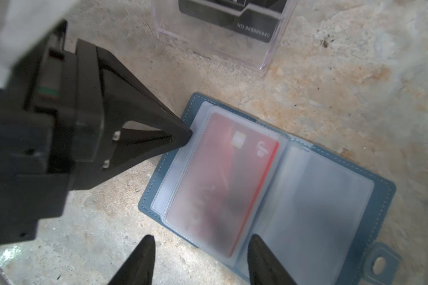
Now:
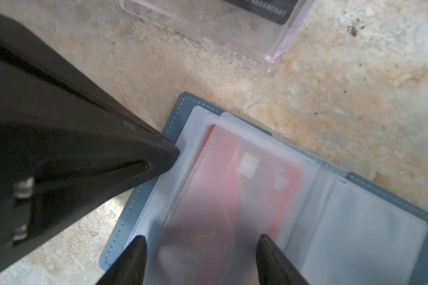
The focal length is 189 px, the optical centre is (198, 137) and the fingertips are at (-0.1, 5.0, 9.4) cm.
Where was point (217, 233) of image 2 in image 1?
[216, 186]
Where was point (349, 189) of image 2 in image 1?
[311, 156]
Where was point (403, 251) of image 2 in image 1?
[353, 202]
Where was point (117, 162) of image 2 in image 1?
[155, 135]
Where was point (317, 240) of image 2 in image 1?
[287, 192]
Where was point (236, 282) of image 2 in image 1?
[233, 220]
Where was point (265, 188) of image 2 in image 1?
[251, 155]
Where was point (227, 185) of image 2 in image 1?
[223, 153]
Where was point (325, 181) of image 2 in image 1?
[293, 150]
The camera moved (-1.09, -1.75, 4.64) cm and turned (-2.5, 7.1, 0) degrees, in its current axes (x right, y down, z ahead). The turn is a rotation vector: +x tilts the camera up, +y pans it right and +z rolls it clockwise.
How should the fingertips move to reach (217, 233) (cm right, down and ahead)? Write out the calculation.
In image 1: (216, 186)
Lens distortion: small
With the camera's turn undone = (216, 186) rotated by (2.5, -7.1, 0) degrees = (192, 177)
Disparity in y = 177 - 233 = -56 px
Pixels from centre = 177 - 137 = 40 px
Depth = (focal length * move down - pixels from centre * move ahead) / disparity = (189 * (-1.75) - 40 * 4.64) / (-56) = (-330.75 - 185.6) / (-56) = -516.35 / (-56) = 9.2 cm
Right of the camera: about 0.9 cm
Down from the camera: about 4.3 cm
Offset = (right, down, depth) - fingertips = (0.9, 4.3, 9.2) - (-0.1, 5.0, 9.4) = (1.0, -0.7, -0.2) cm
Is that point where the fingertips would close? yes
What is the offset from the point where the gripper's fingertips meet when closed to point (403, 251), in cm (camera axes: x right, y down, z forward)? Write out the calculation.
In image 1: (353, 202)
Lens distortion: small
With the camera's turn undone = (353, 202) rotated by (2.5, -7.1, 0) degrees = (316, 188)
Disparity in x = 316 - 403 = -87 px
Pixels from centre = 316 - 198 = 118 px
Depth = (focal length * move right - pixels from centre * move ahead) / disparity = (189 * (-1.09) - 118 * 4.64) / (-87) = (-206.01 - 547.52) / (-87) = -753.53 / (-87) = 8.7 cm
Right of the camera: about 9.5 cm
Down from the camera: about 4.8 cm
Offset = (right, down, depth) - fingertips = (9.5, 4.8, 8.7) - (-0.1, 5.0, 9.4) = (9.6, -0.2, -0.7) cm
Is that point where the fingertips would close? no
